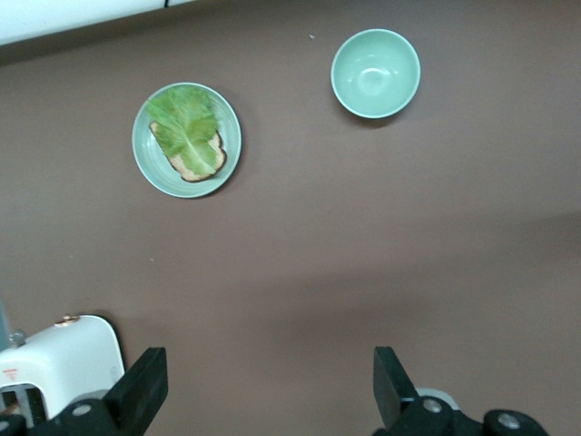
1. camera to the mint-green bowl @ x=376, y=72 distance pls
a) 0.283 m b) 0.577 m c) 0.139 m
b
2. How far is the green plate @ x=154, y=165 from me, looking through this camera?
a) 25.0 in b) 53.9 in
a
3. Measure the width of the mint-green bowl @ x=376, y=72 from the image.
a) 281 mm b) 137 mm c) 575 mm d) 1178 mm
b
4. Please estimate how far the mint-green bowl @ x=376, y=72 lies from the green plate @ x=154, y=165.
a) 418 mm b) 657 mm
a
